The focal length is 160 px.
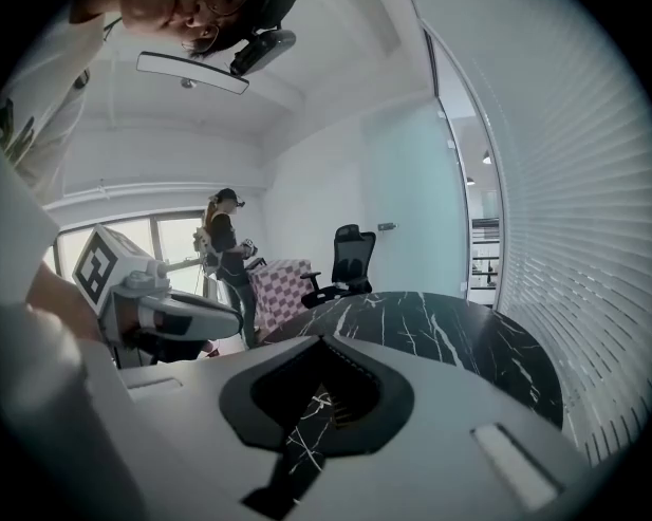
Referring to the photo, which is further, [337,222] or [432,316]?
[337,222]

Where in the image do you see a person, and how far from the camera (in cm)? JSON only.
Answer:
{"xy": [224, 265], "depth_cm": 139.3}

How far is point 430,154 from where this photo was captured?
4.082 feet

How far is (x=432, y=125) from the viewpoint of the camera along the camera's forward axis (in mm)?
1139

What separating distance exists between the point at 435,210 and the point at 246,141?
3453 millimetres

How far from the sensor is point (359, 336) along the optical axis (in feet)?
1.48

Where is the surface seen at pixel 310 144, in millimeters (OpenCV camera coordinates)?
(-233, -1720, 2043)

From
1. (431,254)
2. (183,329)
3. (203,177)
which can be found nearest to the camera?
(183,329)

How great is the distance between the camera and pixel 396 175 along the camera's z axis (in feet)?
4.89

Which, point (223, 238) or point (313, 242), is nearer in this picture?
point (223, 238)

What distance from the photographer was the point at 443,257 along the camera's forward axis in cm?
140.3

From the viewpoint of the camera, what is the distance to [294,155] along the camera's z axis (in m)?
2.26

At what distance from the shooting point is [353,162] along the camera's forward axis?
5.667 ft

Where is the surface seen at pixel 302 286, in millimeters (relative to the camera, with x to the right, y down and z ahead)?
(-253, 288, 1714)

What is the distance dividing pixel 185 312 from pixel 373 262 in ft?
6.12

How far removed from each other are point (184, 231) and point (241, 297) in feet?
6.54

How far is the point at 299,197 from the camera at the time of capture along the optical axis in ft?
7.72

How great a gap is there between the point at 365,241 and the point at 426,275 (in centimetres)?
76.2
